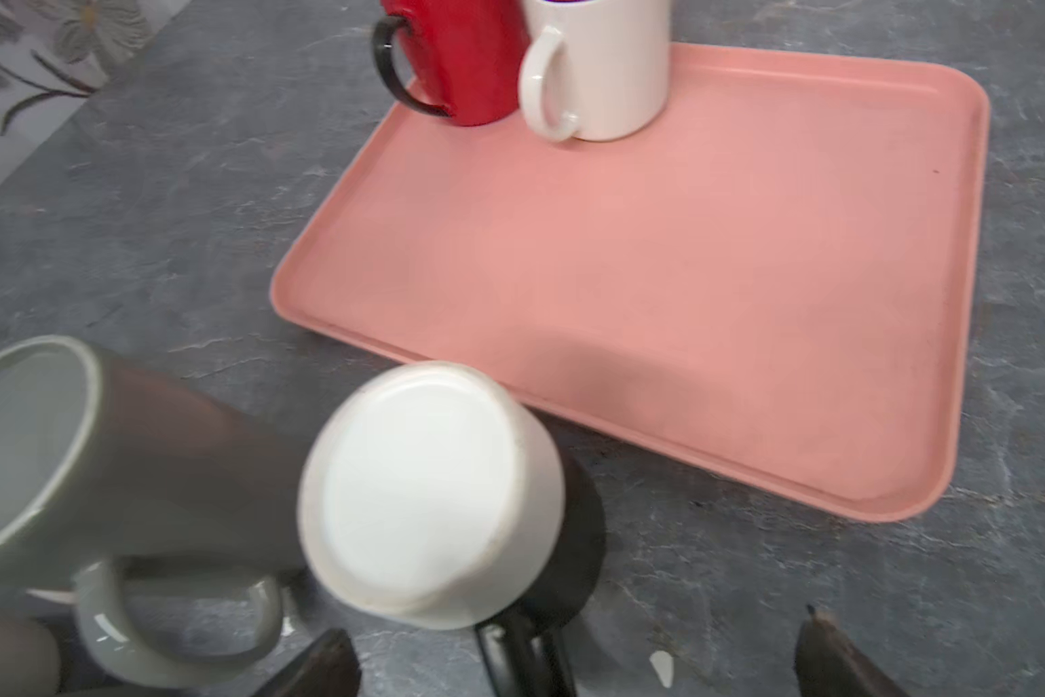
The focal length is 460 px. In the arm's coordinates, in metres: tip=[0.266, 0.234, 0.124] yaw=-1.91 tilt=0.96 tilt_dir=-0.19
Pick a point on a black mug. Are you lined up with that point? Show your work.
Black mug: pixel (451, 518)
Spot straight below the gripper: (624, 649)
Gap right in the image ≈ -0.035 m
Gap up in the image ≈ 0.029 m
Image right, in the arm's axes = (cos(yaw), sin(yaw)) = (cos(-1.91), sin(-1.91)) = (-0.333, -0.943)
Image up, in the arm's axes = (-sin(yaw), cos(yaw)) = (0.943, -0.333)
Move = gap right × image right + gap up × image up = -0.035 × (-0.333, -0.943) + 0.029 × (0.943, -0.333) = (0.039, 0.023) m
Target = tip + move = (0.266, 0.234) + (0.039, 0.023) = (0.305, 0.257) m
Distance to move = √(0.039² + 0.023²) = 0.045 m
Lined up (within 0.02 m)? 0.045 ≥ 0.02, so no
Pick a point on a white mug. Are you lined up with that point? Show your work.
White mug: pixel (600, 43)
Spot straight below the gripper: (624, 649)
Gap right in the image ≈ 0.009 m, after correcting for the viewing angle (in raw pixels, the point is left of the landing spot)
Gap up in the image ≈ 0.274 m
Image right, in the arm's axes = (cos(yaw), sin(yaw)) = (cos(-1.91), sin(-1.91)) = (-0.333, -0.943)
Image up, in the arm's axes = (-sin(yaw), cos(yaw)) = (0.943, -0.333)
Move = gap right × image right + gap up × image up = 0.009 × (-0.333, -0.943) + 0.274 × (0.943, -0.333) = (0.255, -0.100) m
Target = tip + move = (0.266, 0.234) + (0.255, -0.100) = (0.521, 0.134) m
Distance to move = √(0.255² + (-0.100)²) = 0.274 m
Lined up (within 0.02 m)? 0.274 ≥ 0.02, so no
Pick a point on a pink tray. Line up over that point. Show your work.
Pink tray: pixel (709, 284)
Spot straight below the gripper: (624, 649)
Gap right in the image ≈ 0.056 m
Gap up in the image ≈ 0.165 m
Image right, in the arm's axes = (cos(yaw), sin(yaw)) = (cos(-1.91), sin(-1.91)) = (-0.333, -0.943)
Image up, in the arm's axes = (-sin(yaw), cos(yaw)) = (0.943, -0.333)
Move = gap right × image right + gap up × image up = 0.056 × (-0.333, -0.943) + 0.165 × (0.943, -0.333) = (0.137, -0.108) m
Target = tip + move = (0.266, 0.234) + (0.137, -0.108) = (0.403, 0.126) m
Distance to move = √(0.137² + (-0.108)²) = 0.174 m
Lined up already (within 0.02 m)? 0.174 ≥ 0.02, so no
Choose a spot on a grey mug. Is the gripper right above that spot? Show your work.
Grey mug: pixel (89, 482)
Spot straight below the gripper: (624, 649)
Gap right in the image ≈ -0.150 m
Gap up in the image ≈ 0.043 m
Image right, in the arm's axes = (cos(yaw), sin(yaw)) = (cos(-1.91), sin(-1.91)) = (-0.333, -0.943)
Image up, in the arm's axes = (-sin(yaw), cos(yaw)) = (0.943, -0.333)
Move = gap right × image right + gap up × image up = -0.150 × (-0.333, -0.943) + 0.043 × (0.943, -0.333) = (0.090, 0.127) m
Target = tip + move = (0.266, 0.234) + (0.090, 0.127) = (0.356, 0.361) m
Distance to move = √(0.090² + 0.127²) = 0.156 m
Lined up (within 0.02 m)? 0.156 ≥ 0.02, so no
